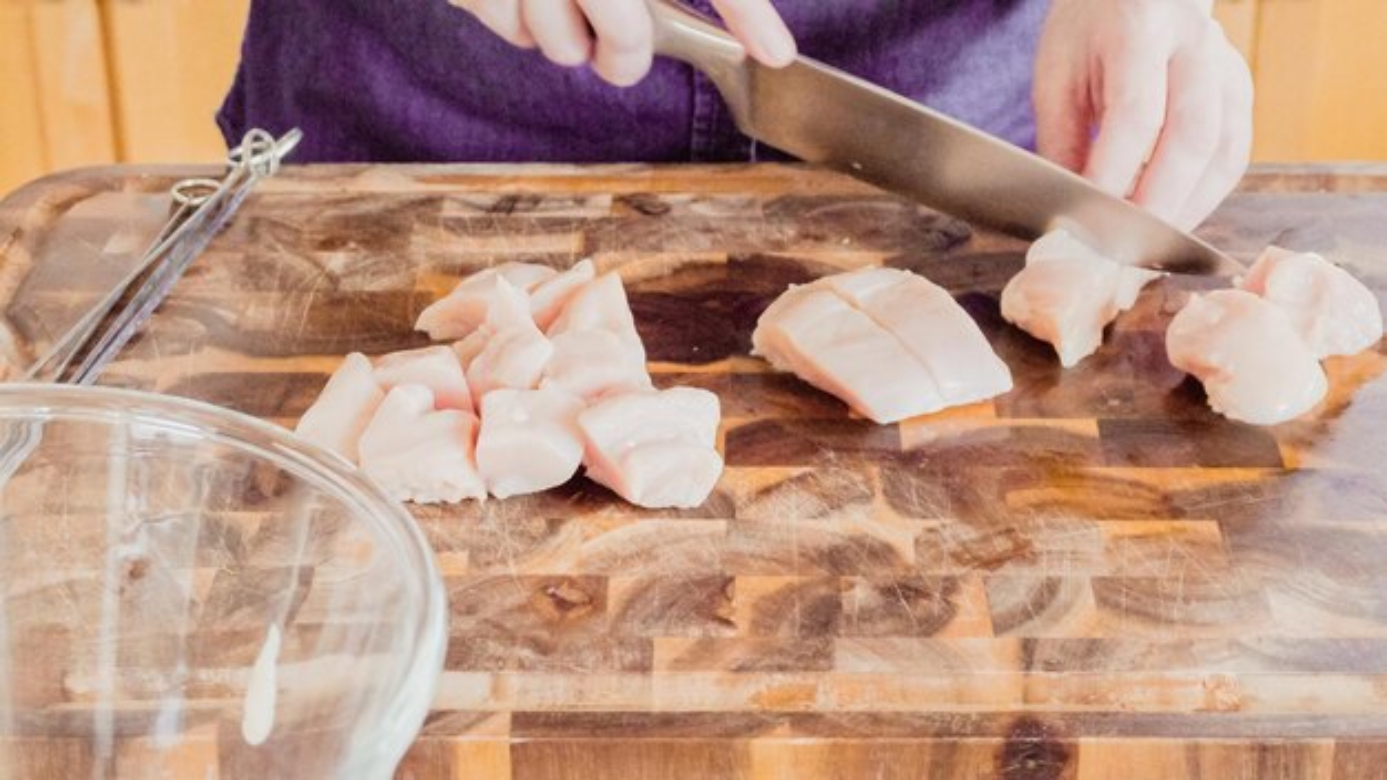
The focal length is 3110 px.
1. Which is farther out, the spot at 220,592 or the chicken piece at 845,355?
1) the spot at 220,592 2) the chicken piece at 845,355
2)
2. Depth estimate for the spot at 147,619, please.
1) 90.9 centimeters 2) 157.4 centimeters
1)
3. Depth of the spot at 1244,654 from the viewer?
1) 97.8 centimeters 2) 175.4 centimeters
1)
4. How far does the spot at 1330,608 lie from the point of view of this shot?
1) 26.1 centimeters 2) 51.0 centimeters 3) 194.8 centimeters 4) 99.7 centimeters
4)
5. How far are the spot at 1244,654 and the chicken piece at 845,355 from each other?
1) 19.3 centimeters 2) 6.5 centimeters 3) 11.2 centimeters 4) 33.3 centimeters
1)
